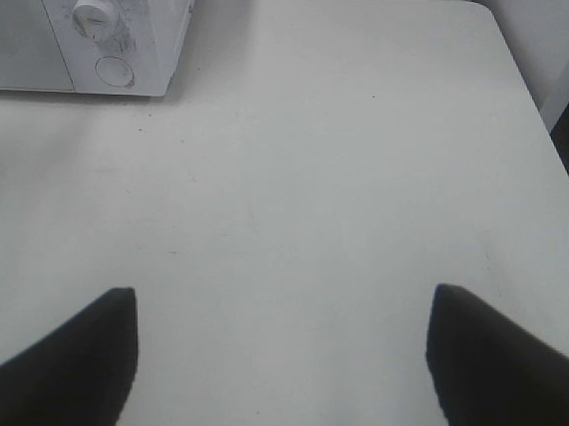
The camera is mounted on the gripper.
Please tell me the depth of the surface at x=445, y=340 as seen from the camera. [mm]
Maybe 112 mm.
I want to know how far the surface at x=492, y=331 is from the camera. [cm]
9.4 cm from the camera.
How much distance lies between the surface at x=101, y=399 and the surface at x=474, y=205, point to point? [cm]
Close to 40.9 cm.
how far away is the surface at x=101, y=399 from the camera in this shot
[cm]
The surface at x=101, y=399 sits about 9.8 cm away.
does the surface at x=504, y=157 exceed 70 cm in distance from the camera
Nope.
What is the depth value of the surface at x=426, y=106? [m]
About 0.535 m.
